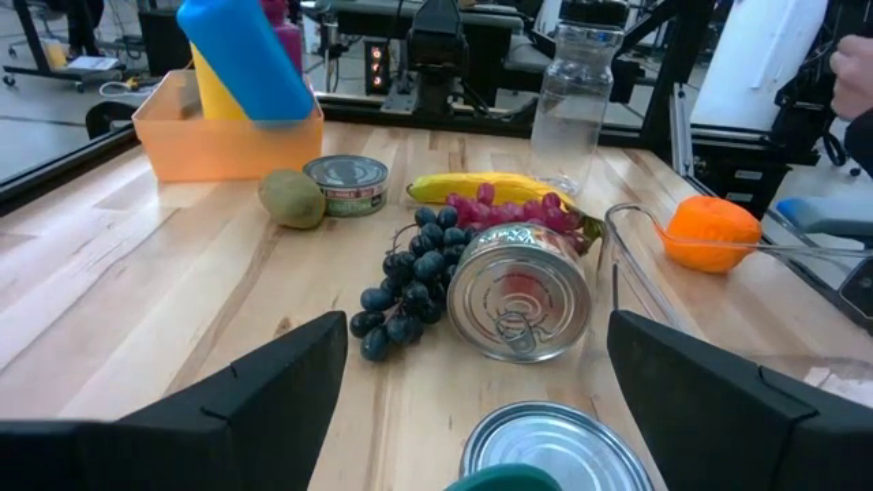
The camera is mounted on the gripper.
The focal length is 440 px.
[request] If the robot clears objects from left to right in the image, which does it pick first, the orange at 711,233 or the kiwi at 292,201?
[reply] The kiwi.
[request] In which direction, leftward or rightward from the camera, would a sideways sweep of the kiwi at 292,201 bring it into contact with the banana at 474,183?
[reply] Rightward.
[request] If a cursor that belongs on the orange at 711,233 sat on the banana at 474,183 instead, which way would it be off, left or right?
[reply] Left.
